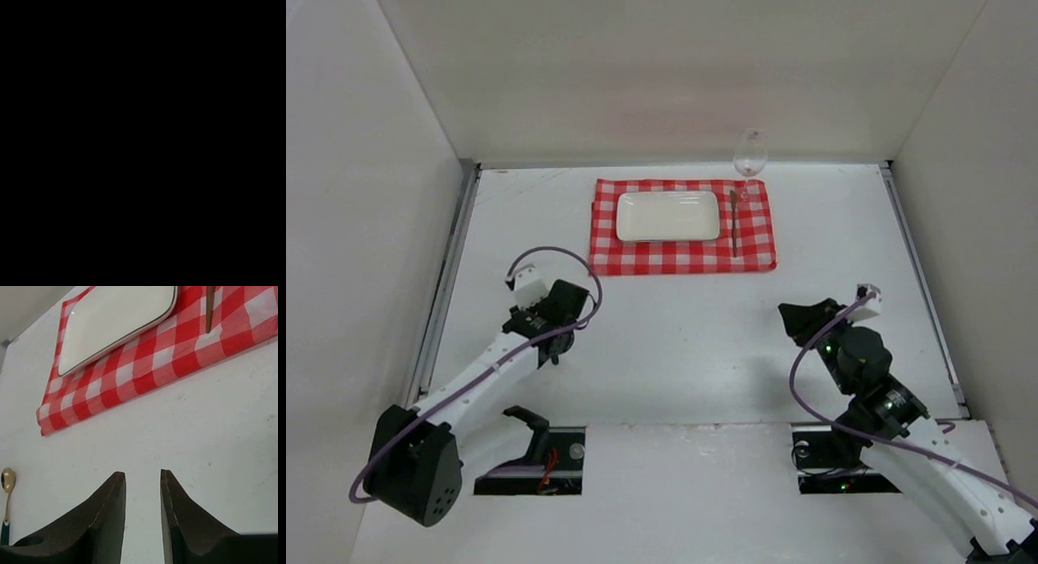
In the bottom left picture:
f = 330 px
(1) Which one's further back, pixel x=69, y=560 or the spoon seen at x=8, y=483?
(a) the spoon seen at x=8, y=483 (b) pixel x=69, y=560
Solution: (a) the spoon seen at x=8, y=483
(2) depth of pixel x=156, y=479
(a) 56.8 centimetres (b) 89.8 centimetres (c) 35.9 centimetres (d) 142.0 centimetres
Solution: (c) 35.9 centimetres
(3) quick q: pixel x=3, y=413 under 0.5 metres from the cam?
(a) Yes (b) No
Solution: (b) No
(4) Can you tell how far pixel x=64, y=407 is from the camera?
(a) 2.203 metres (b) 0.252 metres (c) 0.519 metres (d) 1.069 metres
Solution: (c) 0.519 metres
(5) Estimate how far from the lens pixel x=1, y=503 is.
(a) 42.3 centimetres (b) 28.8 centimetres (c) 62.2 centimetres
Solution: (c) 62.2 centimetres
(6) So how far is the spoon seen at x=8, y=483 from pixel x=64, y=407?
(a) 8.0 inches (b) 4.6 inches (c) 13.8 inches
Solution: (a) 8.0 inches
